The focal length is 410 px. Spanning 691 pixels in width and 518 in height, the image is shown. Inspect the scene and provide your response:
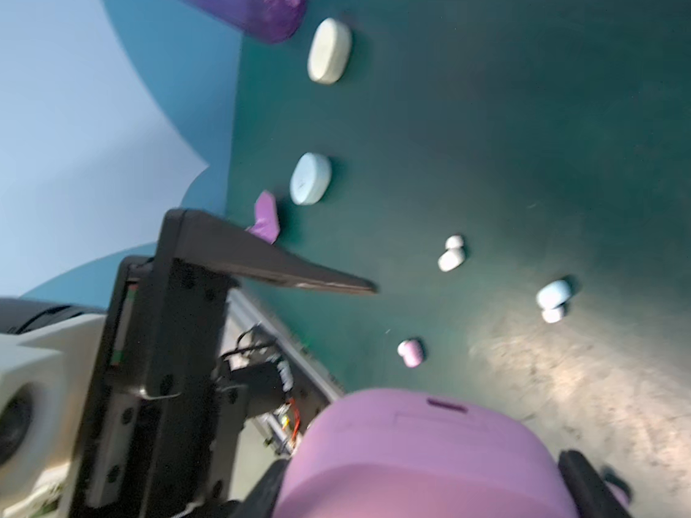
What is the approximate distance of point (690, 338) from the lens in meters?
0.206

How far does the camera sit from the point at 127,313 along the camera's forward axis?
18.2 centimetres

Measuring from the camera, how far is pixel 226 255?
0.592ft

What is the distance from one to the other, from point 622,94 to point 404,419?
25.1 centimetres

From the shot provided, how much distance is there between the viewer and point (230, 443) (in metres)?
0.207

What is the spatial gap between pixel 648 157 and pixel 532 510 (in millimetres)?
233

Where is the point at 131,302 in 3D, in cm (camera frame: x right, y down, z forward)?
(-8.4, 1.6, 18.3)

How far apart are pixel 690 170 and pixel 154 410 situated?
0.943 ft

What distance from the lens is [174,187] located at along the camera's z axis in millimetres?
718

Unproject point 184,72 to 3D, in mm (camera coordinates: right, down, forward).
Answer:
(-236, -264, 661)

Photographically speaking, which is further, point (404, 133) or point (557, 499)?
point (404, 133)

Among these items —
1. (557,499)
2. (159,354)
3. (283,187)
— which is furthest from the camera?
(283,187)

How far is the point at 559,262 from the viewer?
10.47 inches

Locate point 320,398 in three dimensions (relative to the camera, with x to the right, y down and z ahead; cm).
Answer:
(-2.5, 15.3, 50.4)

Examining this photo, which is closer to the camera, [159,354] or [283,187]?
[159,354]

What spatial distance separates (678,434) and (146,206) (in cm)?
72.8

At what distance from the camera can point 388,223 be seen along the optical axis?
0.404 metres

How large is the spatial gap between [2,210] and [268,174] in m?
0.363

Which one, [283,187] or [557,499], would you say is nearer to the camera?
[557,499]

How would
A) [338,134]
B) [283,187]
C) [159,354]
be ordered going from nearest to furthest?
[159,354], [338,134], [283,187]

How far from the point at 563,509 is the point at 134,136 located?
722mm

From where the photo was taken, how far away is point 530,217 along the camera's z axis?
281 millimetres

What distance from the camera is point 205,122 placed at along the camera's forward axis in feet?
2.290
